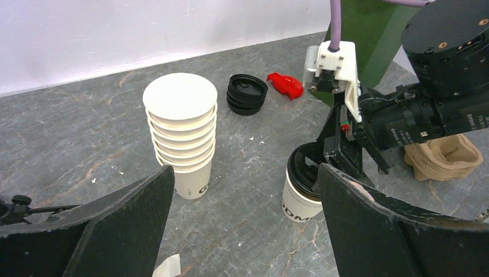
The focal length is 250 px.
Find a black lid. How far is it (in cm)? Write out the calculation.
Pixel: (306, 158)
Opposite edges: (301, 191), (310, 142)
Size in the image = sqrt((310 - 301)**2 + (191 - 142)**2) = 50 px
Real size ~ 7.5 cm
Distance from the camera = focal length * real size / size in the image = 250 * 7.5 / 50 = 37.5 cm
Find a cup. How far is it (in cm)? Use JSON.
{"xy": [301, 205], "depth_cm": 37.0}
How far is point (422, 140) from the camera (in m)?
0.239
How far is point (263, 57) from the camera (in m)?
0.766
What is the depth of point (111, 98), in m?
0.595
